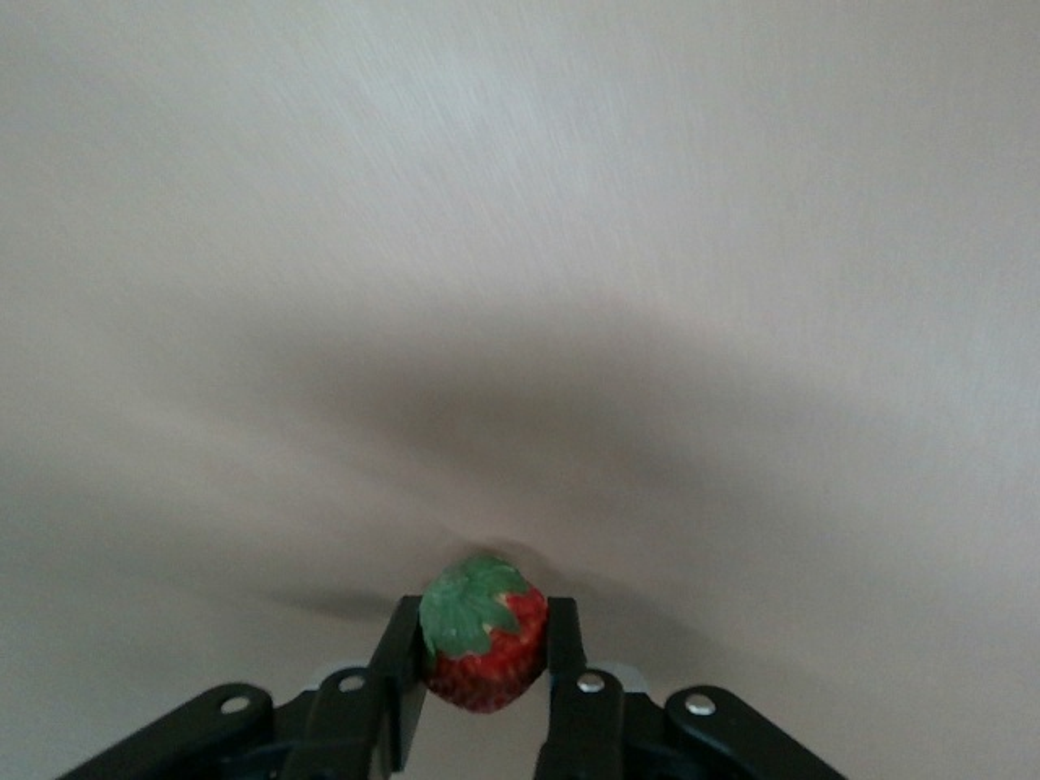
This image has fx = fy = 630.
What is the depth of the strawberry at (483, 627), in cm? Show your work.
Real span ~ 3.4 cm
Edge pixels: (483, 556), (483, 712)
Apparent span = 712 - 556 = 156 px
Depth = focal length * real span / apparent span = 630 * 3.4 / 156 = 13.7 cm
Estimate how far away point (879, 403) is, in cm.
15.8
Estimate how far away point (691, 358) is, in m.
0.15
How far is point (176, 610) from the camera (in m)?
0.17
